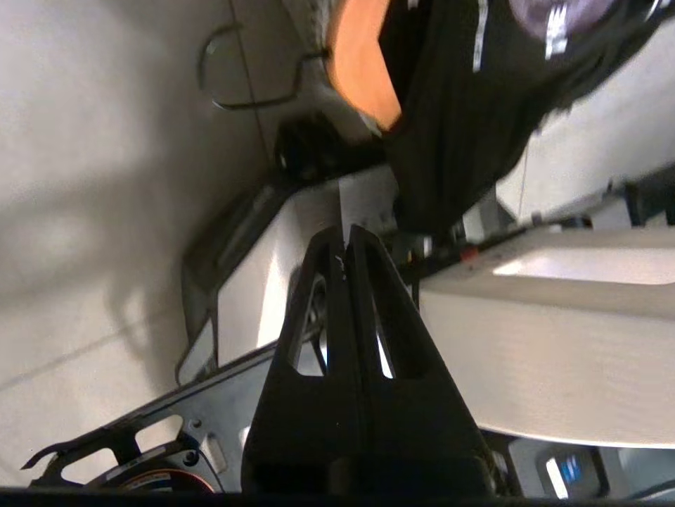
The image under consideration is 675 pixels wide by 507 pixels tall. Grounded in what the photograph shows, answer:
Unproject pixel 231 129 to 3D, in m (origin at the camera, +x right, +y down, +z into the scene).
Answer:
(-0.175, -0.203, 0.741)

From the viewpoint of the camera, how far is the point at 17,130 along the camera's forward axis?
54.2cm

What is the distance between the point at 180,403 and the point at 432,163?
1.001 feet

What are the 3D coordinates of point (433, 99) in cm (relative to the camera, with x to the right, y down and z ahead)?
(8.2, -13.4, 40.8)

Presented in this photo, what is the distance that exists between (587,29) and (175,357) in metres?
0.851

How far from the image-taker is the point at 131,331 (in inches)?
32.84

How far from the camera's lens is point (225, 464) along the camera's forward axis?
0.347 m

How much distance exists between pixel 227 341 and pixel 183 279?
27.9 centimetres

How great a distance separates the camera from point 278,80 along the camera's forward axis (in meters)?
0.733

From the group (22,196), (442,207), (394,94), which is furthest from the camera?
(22,196)

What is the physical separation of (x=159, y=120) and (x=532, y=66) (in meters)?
0.496

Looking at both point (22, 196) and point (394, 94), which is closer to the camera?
point (394, 94)

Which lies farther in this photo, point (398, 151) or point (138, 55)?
point (138, 55)

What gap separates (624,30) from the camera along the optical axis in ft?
1.540

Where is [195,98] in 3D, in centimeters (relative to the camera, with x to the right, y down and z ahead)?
(-21.4, -23.1, 67.5)

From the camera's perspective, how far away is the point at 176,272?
83.2cm

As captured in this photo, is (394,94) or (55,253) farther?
(55,253)

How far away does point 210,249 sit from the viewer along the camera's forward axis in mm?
745

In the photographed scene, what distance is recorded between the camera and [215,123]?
716mm

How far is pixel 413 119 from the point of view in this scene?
395mm

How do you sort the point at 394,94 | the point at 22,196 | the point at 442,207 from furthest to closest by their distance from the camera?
the point at 22,196, the point at 442,207, the point at 394,94

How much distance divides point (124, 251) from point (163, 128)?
22.3 cm

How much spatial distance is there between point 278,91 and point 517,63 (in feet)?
1.331
